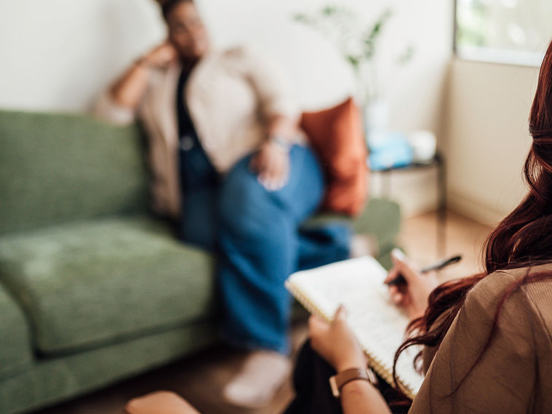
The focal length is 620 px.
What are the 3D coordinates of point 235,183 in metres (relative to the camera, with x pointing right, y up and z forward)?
(-0.13, 0.08, 2.03)

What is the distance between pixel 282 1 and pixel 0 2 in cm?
116

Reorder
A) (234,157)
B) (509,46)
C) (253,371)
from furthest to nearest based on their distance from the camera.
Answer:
(509,46) > (234,157) > (253,371)

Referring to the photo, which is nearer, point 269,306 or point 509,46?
point 269,306

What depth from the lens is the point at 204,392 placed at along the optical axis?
1920 millimetres

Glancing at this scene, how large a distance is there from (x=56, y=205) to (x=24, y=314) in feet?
1.93

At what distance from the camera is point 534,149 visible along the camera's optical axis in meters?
0.71

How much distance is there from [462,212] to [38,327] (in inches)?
91.5

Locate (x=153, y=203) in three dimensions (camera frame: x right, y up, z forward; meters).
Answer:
(-0.46, 0.01, 2.37)

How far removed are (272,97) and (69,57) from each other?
820 mm

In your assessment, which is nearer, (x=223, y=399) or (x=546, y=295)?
(x=546, y=295)

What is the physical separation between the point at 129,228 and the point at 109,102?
52 cm

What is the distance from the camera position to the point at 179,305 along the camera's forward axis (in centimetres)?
183

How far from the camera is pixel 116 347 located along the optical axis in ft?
5.92

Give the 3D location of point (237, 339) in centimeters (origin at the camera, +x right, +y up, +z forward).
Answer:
(-12, -40, 189)

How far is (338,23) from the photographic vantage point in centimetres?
290

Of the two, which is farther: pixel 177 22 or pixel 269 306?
pixel 177 22

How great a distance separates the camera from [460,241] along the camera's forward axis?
3.00 metres

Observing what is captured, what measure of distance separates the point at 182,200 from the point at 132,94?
460 millimetres

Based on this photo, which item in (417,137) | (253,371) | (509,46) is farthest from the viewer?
(509,46)

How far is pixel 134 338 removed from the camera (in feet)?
5.99

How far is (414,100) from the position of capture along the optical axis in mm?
3274

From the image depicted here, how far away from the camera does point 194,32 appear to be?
2.26 meters
